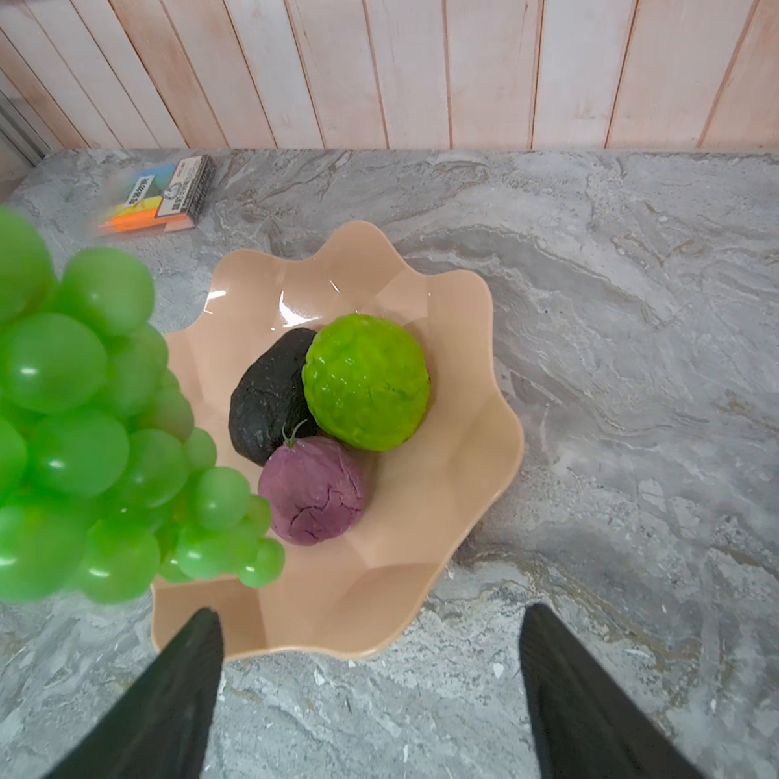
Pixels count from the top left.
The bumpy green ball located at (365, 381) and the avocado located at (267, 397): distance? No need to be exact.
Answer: 0.07 m.
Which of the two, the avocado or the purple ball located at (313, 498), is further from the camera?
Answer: The avocado.
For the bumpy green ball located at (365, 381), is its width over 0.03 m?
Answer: Yep.
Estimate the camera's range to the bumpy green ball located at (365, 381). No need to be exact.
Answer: 0.23 m.
